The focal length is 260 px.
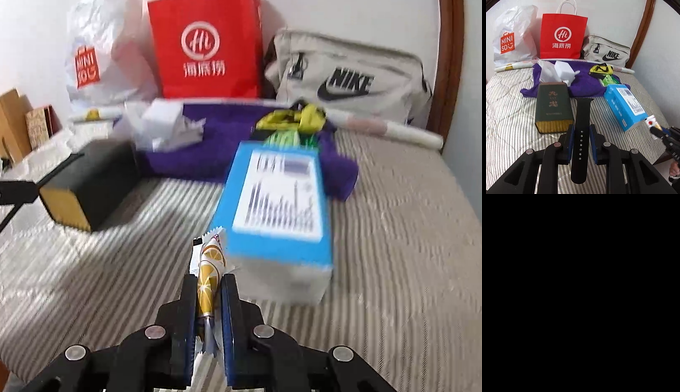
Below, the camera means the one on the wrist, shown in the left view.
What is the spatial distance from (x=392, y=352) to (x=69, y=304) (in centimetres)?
28.7

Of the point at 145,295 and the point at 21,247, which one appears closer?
the point at 145,295

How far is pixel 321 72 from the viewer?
1.477ft

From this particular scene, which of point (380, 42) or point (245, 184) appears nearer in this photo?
point (245, 184)

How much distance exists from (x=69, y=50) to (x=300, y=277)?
707 millimetres

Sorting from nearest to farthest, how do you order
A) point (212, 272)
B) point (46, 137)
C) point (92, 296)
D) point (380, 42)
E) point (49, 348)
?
1. point (212, 272)
2. point (49, 348)
3. point (92, 296)
4. point (380, 42)
5. point (46, 137)

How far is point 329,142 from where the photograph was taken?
0.34 m

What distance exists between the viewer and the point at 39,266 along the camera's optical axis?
0.22 m

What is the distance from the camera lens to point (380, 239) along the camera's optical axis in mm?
251

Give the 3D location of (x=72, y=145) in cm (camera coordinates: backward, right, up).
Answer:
(-46.6, -36.1, 11.9)

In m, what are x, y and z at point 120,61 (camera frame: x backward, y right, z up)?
(-0.482, -0.261, 0.314)

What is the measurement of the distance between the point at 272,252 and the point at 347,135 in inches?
14.54

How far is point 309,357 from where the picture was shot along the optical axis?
0.220ft

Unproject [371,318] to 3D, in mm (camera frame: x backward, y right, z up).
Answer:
(-180, 113, -99)

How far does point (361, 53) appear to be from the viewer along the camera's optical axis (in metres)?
0.43

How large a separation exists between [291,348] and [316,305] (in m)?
0.14

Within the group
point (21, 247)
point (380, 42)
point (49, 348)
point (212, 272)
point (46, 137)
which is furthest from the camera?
point (46, 137)

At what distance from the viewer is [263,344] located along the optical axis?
0.224 ft

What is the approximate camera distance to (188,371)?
2.30 inches

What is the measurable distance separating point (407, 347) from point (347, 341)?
0.06m

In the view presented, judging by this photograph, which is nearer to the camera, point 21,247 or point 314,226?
point 314,226

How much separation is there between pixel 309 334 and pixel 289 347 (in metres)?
0.13

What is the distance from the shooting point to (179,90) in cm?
55.9
